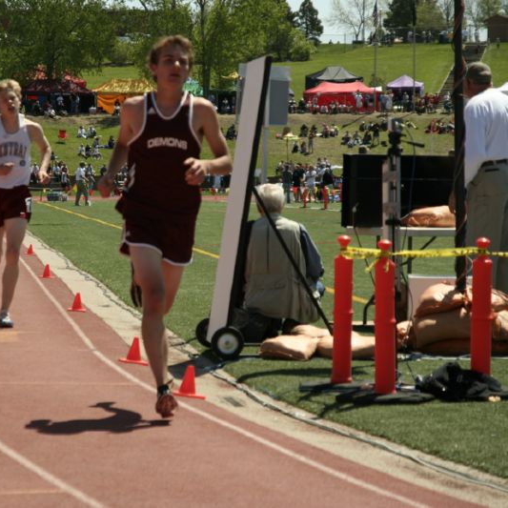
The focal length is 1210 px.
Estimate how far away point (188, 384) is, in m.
8.12
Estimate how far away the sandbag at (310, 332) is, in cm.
1009.4
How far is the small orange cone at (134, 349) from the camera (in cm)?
957.0
